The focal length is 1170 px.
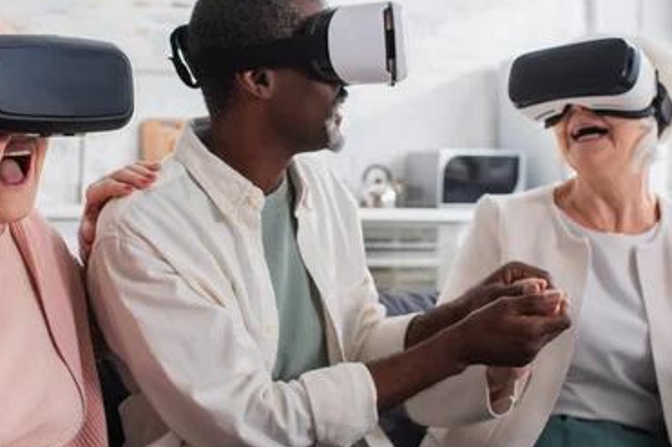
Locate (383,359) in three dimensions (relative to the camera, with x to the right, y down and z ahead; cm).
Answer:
(6, 19, 162)

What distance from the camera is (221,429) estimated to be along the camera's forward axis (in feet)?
4.89

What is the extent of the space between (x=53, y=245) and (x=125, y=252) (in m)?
0.13

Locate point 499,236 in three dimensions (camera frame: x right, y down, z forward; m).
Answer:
(0.28, 0.02, 2.04)

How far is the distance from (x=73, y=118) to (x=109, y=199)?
1.14 feet

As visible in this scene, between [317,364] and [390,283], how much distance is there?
112 inches

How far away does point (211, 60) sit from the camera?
172cm

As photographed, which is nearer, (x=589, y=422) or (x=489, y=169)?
(x=589, y=422)

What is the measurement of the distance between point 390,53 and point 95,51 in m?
0.44

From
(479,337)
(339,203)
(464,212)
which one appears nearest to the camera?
(479,337)

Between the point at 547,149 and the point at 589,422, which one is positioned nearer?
the point at 589,422

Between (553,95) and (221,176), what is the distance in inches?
23.7

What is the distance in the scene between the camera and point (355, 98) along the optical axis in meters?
5.12

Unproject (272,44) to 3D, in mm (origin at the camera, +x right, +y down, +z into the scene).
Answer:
(-90, -256, 1666)

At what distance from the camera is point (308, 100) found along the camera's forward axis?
5.54 ft

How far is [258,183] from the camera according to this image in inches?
68.3

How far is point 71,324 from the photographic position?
5.02 ft

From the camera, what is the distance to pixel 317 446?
61.4 inches

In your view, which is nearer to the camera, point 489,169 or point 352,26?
point 352,26

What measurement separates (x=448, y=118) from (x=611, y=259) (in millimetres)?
3363

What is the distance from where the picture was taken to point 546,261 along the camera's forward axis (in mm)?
2014

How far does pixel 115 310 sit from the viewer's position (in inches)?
60.8

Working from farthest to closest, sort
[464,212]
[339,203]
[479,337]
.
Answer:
[464,212]
[339,203]
[479,337]
